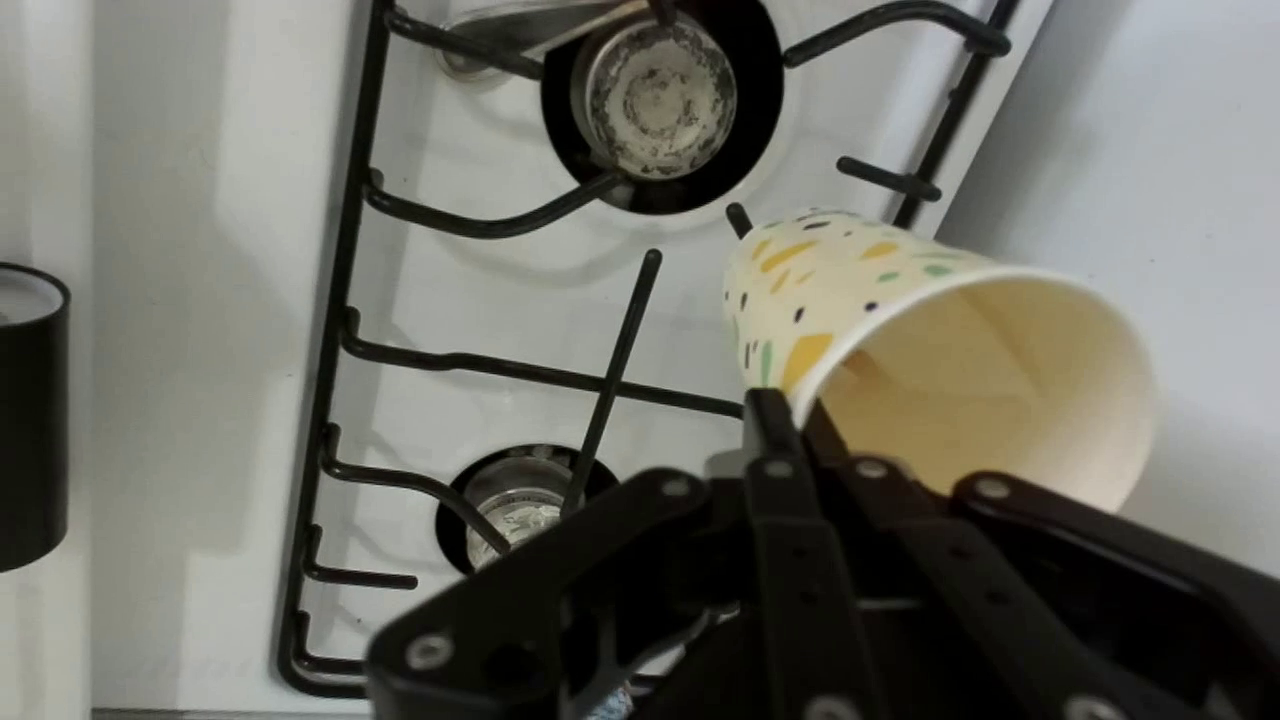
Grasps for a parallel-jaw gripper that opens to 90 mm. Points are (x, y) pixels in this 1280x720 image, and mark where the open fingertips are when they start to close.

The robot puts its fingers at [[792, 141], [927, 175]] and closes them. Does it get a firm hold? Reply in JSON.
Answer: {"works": true}

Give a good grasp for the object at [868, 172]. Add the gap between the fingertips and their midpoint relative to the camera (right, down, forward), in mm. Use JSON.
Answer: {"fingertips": [[846, 193], [875, 129]], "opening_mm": 28, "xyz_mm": [93, -86, 317]}

